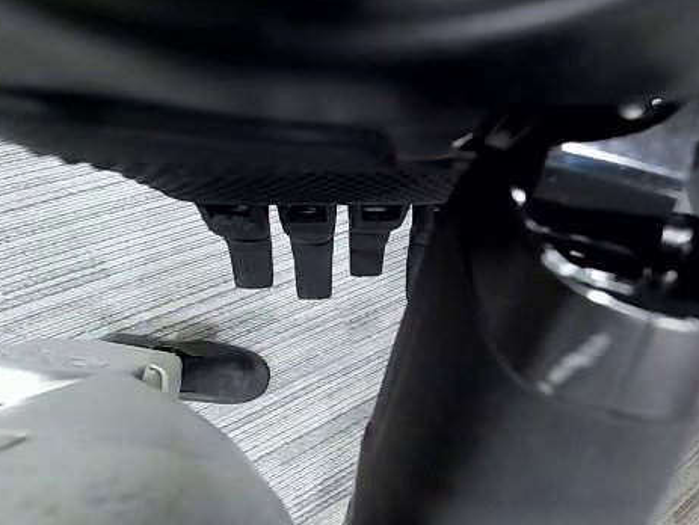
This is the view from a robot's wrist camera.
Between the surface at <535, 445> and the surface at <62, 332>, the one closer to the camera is the surface at <535, 445>.
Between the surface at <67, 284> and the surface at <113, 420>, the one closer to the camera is the surface at <113, 420>.
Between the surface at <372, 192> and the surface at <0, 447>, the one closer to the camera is the surface at <372, 192>.
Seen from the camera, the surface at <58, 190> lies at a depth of 52.2 centimeters.
